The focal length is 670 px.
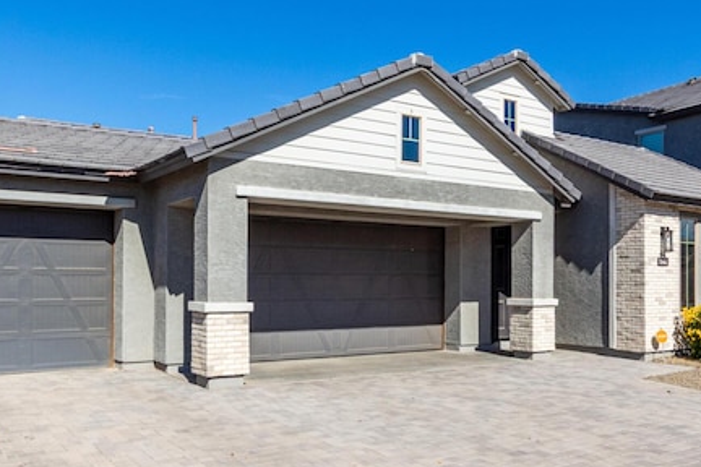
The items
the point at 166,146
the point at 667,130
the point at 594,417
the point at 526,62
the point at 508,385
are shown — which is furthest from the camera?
the point at 667,130

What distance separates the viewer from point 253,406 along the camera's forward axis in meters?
9.03

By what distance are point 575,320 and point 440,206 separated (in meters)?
4.90

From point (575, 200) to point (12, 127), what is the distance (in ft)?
37.1

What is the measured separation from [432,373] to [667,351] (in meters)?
5.66

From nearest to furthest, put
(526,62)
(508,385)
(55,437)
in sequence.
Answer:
(55,437) < (508,385) < (526,62)

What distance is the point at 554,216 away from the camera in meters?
14.5

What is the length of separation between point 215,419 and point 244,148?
4.15 metres

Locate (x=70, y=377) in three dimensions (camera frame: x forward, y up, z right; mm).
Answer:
(10743, -2334, -4553)

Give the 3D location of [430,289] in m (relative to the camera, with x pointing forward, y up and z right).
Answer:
(15.12, -1.25, 1.79)

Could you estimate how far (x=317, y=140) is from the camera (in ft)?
36.2

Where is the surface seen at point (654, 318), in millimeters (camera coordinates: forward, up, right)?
(14014, -1741, 6219)

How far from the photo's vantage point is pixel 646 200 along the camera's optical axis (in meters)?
13.9

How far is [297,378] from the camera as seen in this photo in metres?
11.2

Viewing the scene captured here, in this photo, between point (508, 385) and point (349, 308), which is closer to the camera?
point (508, 385)

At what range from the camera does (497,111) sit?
17.5 metres

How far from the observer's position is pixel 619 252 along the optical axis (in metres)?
14.2

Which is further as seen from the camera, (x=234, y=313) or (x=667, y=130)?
(x=667, y=130)

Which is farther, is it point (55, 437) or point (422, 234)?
point (422, 234)

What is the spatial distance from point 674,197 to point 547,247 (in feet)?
9.24

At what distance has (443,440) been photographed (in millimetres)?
7590

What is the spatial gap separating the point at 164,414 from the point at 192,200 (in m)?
3.52

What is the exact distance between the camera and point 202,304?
9.99m
